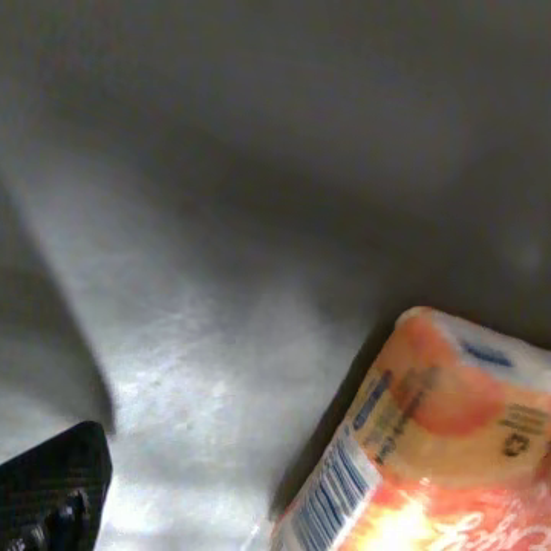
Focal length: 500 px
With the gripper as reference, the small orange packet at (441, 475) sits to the right.
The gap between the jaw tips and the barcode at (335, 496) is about 0.009 m.
